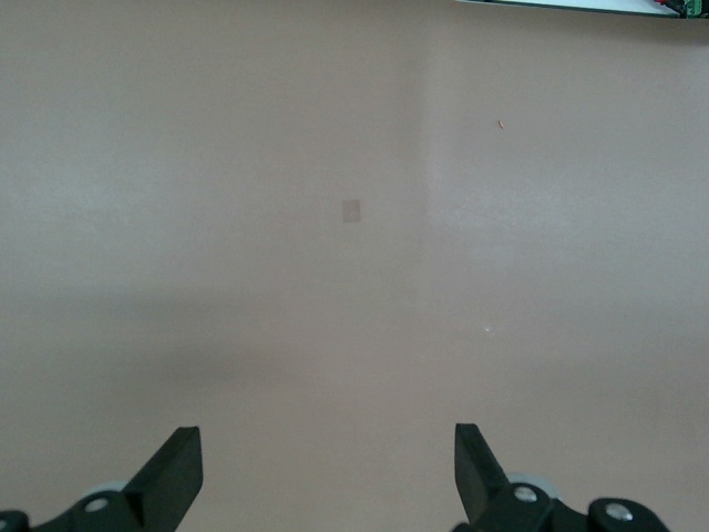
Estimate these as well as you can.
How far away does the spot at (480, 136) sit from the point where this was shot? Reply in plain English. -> The spot at (480, 136) sits about 57 cm away.
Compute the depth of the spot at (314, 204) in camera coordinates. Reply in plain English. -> Roughly 57 cm from the viewpoint.
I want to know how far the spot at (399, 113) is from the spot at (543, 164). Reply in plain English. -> Roughly 21 cm in a straight line.
